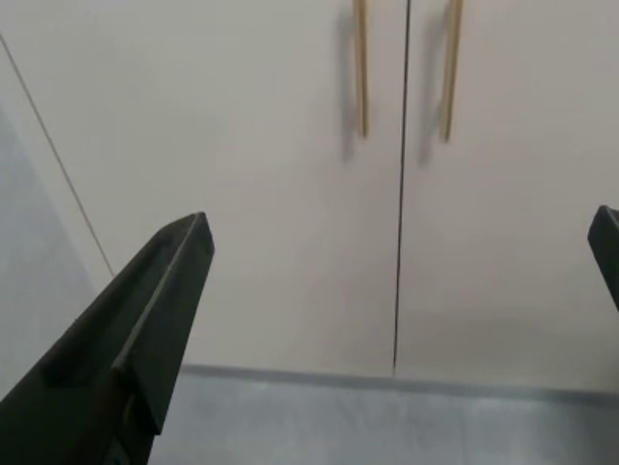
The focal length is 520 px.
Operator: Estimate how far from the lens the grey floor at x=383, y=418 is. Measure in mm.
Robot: around 815 mm
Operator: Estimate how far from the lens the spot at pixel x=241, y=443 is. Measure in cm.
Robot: around 81.0 cm
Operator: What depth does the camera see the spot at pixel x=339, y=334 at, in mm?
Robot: around 700 mm
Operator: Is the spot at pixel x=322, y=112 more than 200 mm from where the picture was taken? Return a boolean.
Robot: true
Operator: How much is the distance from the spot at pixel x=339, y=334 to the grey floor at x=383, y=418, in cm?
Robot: around 21.4 cm
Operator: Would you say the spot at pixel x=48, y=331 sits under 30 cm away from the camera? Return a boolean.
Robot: false
